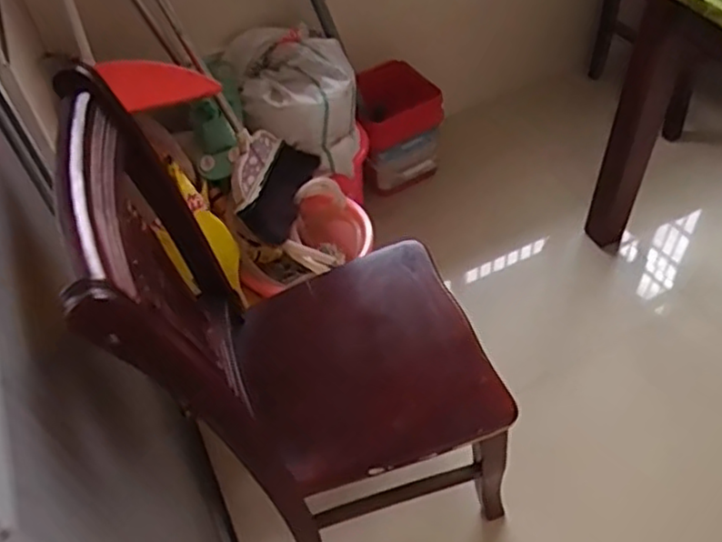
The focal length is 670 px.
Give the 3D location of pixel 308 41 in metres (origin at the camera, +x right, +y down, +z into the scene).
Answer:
(-0.136, -0.599, 1.759)

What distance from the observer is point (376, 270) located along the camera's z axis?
133.8cm

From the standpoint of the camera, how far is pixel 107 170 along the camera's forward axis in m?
0.861

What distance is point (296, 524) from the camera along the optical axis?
1.183 meters

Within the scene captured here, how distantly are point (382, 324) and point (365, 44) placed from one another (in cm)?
110.9

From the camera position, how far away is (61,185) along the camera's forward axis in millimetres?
772

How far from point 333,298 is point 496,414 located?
15.73 inches

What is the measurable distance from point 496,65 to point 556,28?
0.253m

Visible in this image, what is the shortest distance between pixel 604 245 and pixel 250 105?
1078mm

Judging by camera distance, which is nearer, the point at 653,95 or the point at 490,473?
the point at 490,473

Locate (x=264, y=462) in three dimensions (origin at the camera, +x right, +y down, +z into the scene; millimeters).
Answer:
(-157, 311, 1095)

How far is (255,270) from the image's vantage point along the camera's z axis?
1625 millimetres

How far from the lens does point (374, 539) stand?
143.8cm

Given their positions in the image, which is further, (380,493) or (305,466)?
(380,493)

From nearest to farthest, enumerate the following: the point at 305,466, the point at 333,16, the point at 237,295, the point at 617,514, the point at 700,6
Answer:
the point at 305,466 < the point at 700,6 < the point at 237,295 < the point at 617,514 < the point at 333,16

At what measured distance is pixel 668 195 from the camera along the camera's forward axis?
95.04 inches

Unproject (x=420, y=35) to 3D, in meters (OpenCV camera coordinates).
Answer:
(0.192, -0.759, 2.169)

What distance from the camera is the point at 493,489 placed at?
1296 mm

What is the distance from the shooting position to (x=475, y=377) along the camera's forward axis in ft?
3.732

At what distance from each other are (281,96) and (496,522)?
3.790ft

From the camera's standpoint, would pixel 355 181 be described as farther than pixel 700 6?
Yes

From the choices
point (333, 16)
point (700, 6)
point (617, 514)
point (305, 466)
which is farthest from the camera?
point (333, 16)

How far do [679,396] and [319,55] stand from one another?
125.0 cm
